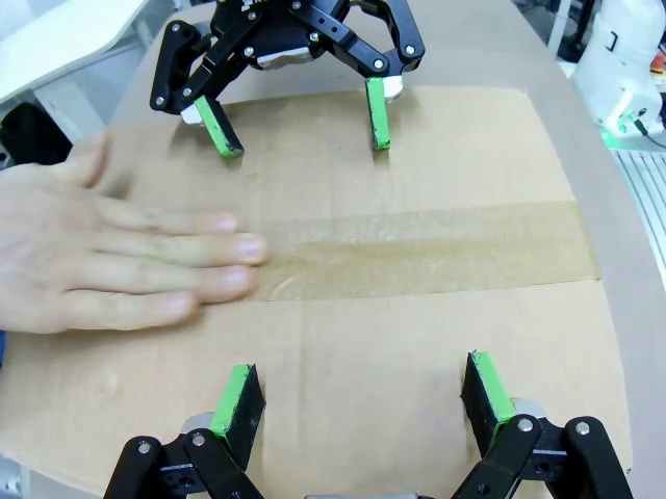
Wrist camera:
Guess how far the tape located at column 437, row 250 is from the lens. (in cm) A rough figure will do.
18 cm

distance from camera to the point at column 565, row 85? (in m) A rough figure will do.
0.38 m

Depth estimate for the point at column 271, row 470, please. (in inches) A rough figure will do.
5 in

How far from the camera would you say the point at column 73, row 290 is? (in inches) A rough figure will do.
6 in

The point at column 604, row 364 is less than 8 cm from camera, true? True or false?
false

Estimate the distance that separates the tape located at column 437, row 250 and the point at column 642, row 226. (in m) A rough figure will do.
0.28 m

